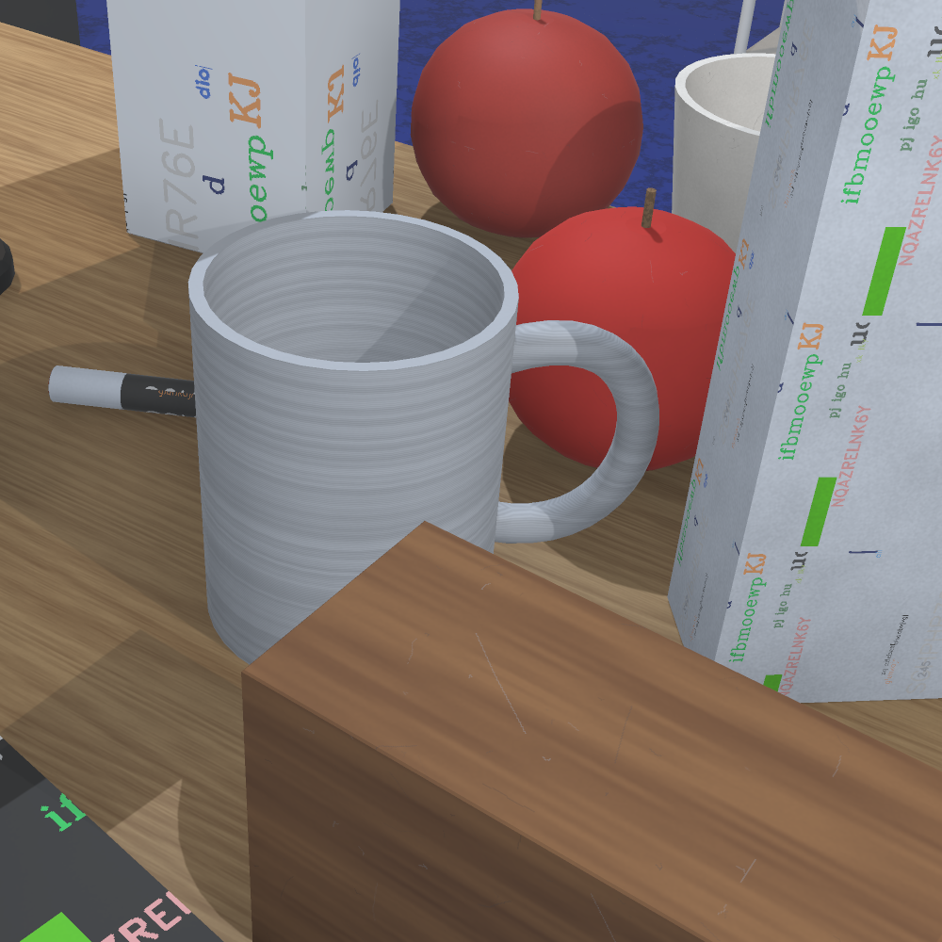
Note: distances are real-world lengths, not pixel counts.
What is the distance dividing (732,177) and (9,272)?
23.0 cm

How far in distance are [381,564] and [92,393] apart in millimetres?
188

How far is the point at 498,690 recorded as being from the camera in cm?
21.3

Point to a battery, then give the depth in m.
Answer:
[122, 391], 0.394 m

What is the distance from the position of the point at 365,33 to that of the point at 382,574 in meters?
0.278

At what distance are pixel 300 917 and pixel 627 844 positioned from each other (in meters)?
0.074

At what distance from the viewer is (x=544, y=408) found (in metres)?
0.364

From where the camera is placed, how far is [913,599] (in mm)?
306

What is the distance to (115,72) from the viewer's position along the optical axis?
1.485ft

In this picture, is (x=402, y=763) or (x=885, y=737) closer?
(x=402, y=763)

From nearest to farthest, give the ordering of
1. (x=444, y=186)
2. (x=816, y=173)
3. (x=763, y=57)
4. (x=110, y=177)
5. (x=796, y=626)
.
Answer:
(x=816, y=173)
(x=796, y=626)
(x=763, y=57)
(x=444, y=186)
(x=110, y=177)

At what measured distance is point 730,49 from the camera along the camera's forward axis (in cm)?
265.0

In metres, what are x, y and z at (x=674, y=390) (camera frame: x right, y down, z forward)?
(0.051, -0.020, 0.352)

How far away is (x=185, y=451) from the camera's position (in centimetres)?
38.6

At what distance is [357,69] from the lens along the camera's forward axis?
460 mm

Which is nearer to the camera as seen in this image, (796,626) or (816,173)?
(816,173)

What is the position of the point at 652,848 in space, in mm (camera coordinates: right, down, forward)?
(25, 52, 191)

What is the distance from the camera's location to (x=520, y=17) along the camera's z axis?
1.546ft
